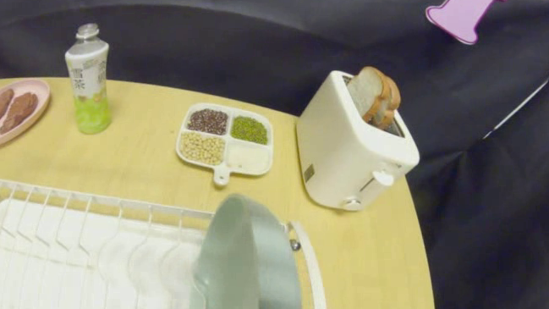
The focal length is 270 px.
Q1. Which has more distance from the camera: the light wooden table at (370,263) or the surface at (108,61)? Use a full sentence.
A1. Given the surface at (108,61) and the light wooden table at (370,263), the farther one from the lens is the surface at (108,61).

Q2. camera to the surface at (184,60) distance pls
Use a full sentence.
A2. From the viewpoint of this photo, the surface at (184,60) is 57.1 cm away.

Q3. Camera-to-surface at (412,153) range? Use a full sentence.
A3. The distance from the camera to the surface at (412,153) is 38.4 cm.

